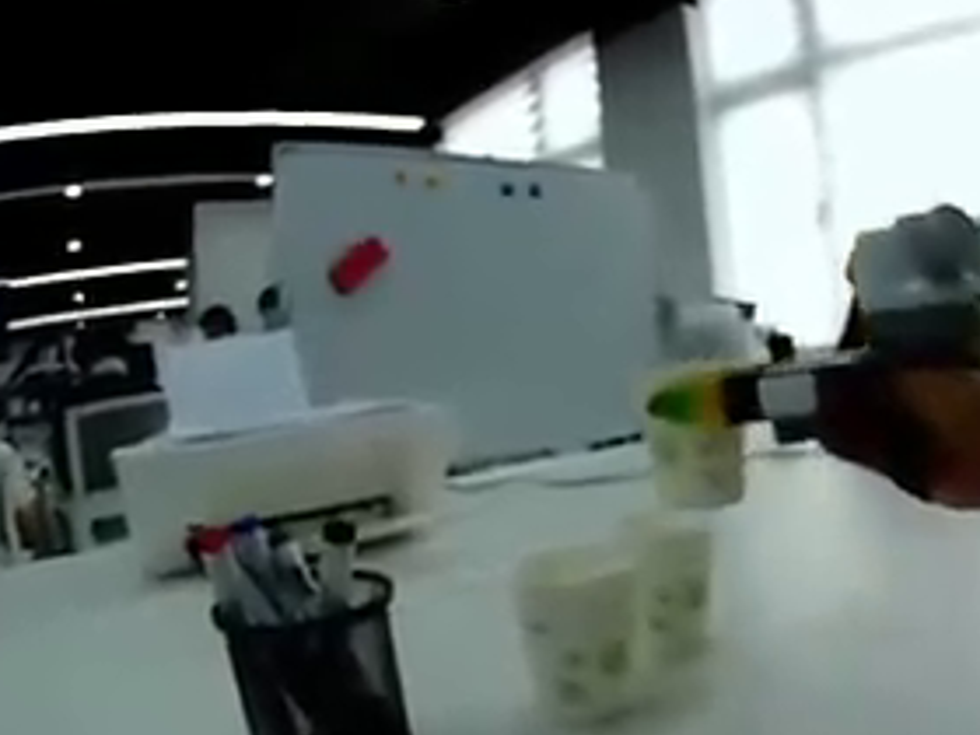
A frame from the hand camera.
Question: If only a small patch of counter is free, is the white paper cup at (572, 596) the better one to put there rather than the whiteboard at (509, 302)?
Answer: yes

Question: In the sentence 'the whiteboard at (509, 302) is ___ than the white paper cup', which word makes the sentence false, bigger or smaller?
Answer: smaller

Question: Pushing it toward the image centre, which direction does the pen holder at (323, 687) go: left or right?
Answer: right

